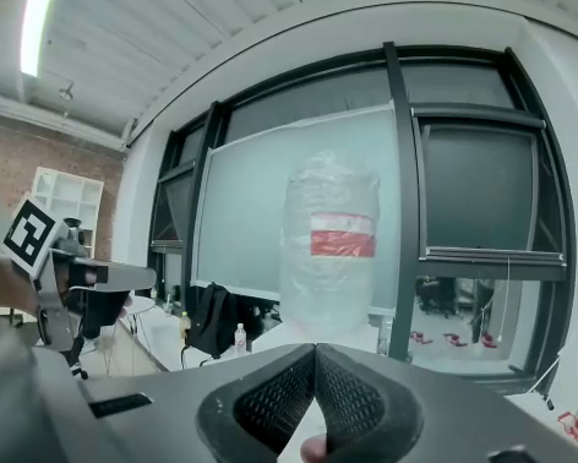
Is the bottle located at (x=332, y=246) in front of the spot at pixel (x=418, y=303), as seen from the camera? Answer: yep
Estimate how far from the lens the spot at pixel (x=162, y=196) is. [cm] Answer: about 216.5 cm
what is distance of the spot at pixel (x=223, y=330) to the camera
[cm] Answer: about 112.5 cm
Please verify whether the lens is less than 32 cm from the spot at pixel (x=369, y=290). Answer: nope
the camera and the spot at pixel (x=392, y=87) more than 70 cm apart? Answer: yep
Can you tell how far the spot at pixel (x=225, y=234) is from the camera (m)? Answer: about 1.474 m
